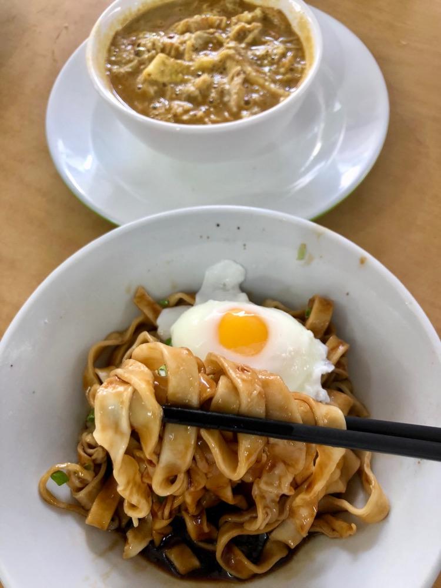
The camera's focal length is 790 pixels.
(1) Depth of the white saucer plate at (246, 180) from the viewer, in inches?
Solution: Maybe 16.1 inches.
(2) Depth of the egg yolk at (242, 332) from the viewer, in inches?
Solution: Maybe 13.9 inches.
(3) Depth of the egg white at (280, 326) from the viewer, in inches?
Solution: Maybe 14.0 inches.
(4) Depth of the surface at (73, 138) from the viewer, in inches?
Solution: Maybe 16.7 inches.
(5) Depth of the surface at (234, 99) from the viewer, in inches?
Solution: Maybe 15.8 inches.
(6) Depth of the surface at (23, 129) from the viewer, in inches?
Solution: Maybe 17.9 inches.
